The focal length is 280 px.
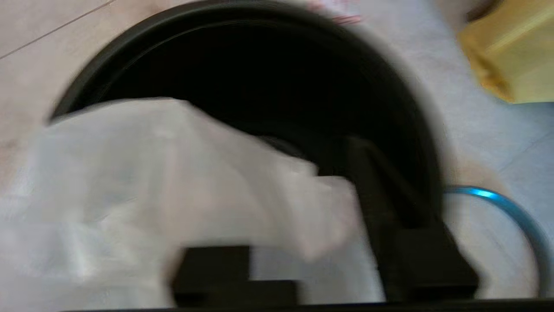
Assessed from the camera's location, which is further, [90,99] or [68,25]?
[68,25]

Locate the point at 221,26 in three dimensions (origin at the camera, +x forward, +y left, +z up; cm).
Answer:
(22.0, 4.2, 10.4)

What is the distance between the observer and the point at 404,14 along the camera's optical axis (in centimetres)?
52.2

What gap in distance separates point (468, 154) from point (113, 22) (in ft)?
2.12

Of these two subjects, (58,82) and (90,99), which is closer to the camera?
(90,99)

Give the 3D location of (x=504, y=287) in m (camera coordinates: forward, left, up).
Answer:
(0.445, -0.361, -0.202)

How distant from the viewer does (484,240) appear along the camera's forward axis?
17.98 inches

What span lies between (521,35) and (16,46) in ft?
2.52

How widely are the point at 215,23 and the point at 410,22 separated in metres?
0.45

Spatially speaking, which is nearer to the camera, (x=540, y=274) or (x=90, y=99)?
(x=90, y=99)

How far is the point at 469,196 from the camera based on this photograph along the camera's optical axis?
0.47 meters

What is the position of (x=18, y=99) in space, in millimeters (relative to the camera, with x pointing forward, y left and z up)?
(446, 403, 94)

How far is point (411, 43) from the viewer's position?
20.13 inches

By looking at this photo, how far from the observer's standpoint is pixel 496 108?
1.642 feet

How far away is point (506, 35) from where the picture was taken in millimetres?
407

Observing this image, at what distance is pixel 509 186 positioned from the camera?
0.48 metres

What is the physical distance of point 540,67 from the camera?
16.10 inches

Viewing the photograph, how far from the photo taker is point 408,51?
508mm

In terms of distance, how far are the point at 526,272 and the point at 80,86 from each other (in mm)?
635

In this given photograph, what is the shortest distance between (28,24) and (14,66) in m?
0.08

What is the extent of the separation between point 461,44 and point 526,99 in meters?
0.13
